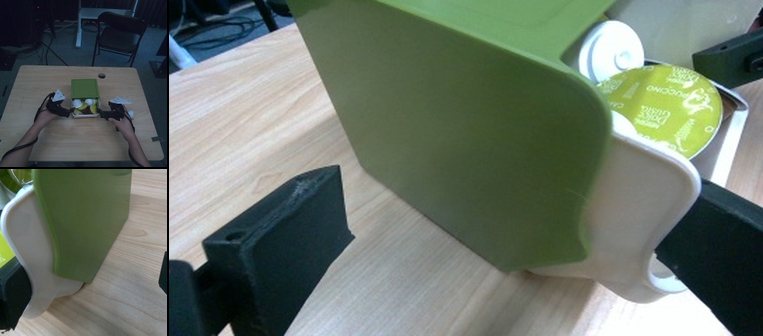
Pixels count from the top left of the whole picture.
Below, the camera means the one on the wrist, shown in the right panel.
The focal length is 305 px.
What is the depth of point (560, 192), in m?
0.091
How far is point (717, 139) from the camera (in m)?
0.150
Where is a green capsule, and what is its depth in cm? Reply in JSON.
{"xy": [668, 105], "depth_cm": 13.5}
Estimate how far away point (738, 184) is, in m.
0.202
